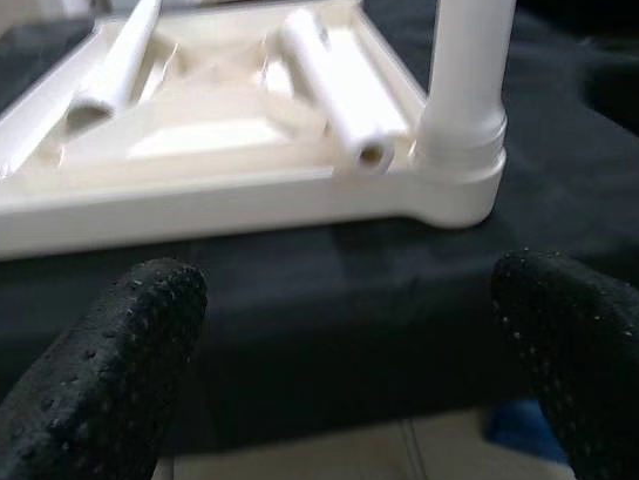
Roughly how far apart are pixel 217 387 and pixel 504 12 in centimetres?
25.0

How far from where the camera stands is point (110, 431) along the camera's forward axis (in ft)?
0.203

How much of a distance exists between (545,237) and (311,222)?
0.140 m

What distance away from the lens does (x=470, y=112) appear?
0.253 metres

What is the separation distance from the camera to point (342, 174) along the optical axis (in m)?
0.284

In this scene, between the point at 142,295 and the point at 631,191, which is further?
the point at 631,191

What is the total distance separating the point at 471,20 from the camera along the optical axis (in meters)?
0.231

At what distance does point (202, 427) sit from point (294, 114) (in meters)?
0.243

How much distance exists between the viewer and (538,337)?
8.5 centimetres

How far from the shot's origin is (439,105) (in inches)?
10.22

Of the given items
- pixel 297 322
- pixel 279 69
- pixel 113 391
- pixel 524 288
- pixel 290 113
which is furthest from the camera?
pixel 279 69

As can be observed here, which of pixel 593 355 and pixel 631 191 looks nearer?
pixel 593 355

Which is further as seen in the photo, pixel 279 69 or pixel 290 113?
pixel 279 69

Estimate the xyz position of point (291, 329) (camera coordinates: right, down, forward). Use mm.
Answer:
(-15, 48, 257)

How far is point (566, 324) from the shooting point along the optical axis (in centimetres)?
7.7

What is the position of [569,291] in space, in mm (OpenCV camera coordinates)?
(41, 8, 78)

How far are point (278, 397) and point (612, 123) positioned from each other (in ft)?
1.124

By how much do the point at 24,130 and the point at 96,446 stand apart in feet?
1.297

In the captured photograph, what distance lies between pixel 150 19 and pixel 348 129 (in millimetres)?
459

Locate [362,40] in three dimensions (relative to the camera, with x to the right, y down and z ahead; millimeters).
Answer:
(50, -232, 550)

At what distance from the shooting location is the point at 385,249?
28.1 centimetres

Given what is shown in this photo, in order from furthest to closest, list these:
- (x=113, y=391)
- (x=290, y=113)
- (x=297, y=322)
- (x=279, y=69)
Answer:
(x=279, y=69) → (x=290, y=113) → (x=297, y=322) → (x=113, y=391)

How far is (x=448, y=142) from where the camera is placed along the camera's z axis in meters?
0.263
